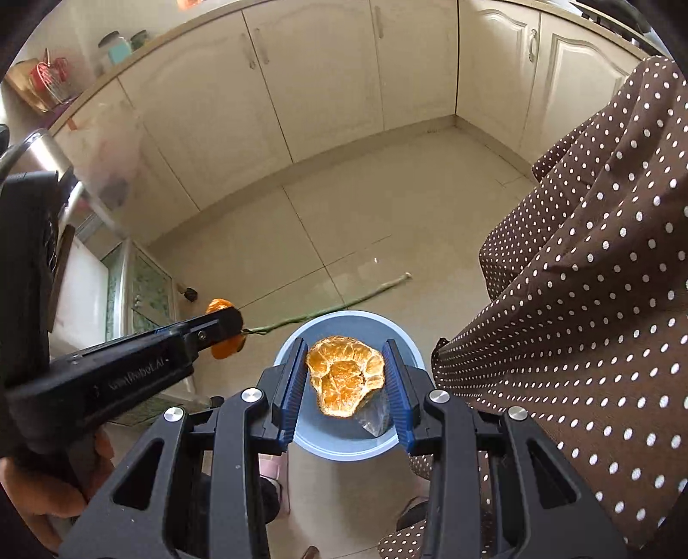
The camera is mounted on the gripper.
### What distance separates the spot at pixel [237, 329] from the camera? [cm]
15.3

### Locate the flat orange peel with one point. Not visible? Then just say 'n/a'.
[344, 376]

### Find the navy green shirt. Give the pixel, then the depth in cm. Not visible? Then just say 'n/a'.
n/a

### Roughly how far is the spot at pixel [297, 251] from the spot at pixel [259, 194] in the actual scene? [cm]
36.6

